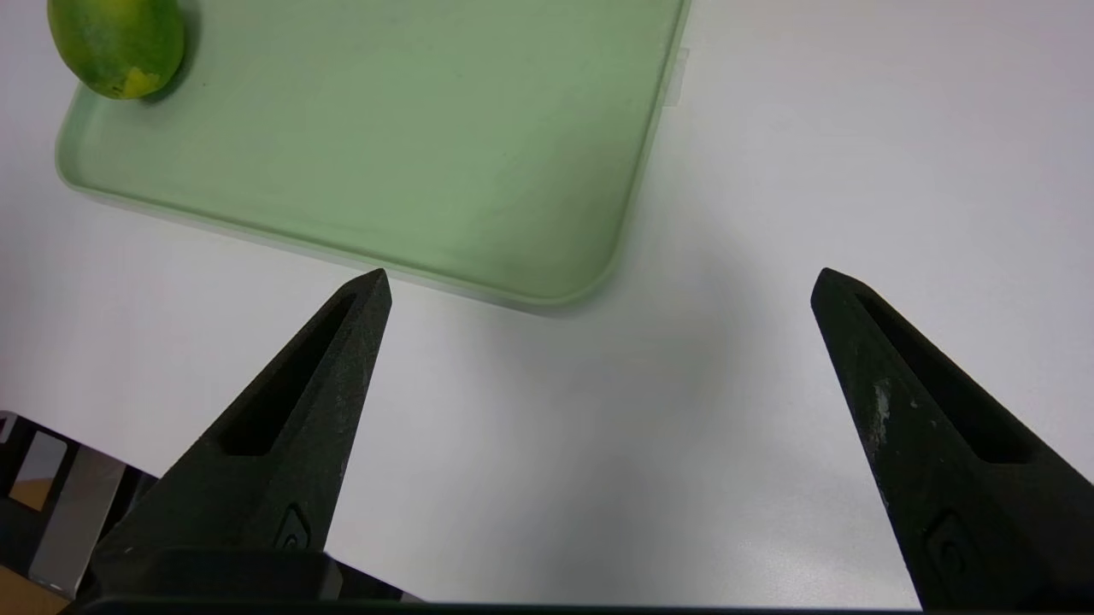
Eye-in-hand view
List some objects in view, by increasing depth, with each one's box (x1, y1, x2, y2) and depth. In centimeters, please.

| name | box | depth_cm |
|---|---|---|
| green tray | [56, 0, 688, 304] | 28.2 |
| green mango | [47, 0, 185, 99] | 30.8 |

